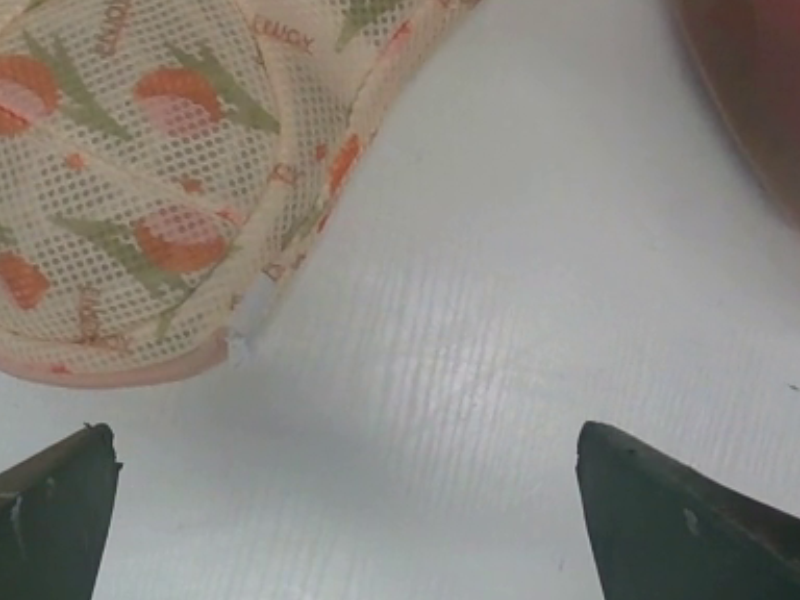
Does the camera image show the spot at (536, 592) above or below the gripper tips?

Below.

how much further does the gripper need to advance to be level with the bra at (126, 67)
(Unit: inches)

5.9in.

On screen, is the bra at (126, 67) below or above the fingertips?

Above.

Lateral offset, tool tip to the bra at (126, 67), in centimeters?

Left by 7.1cm.

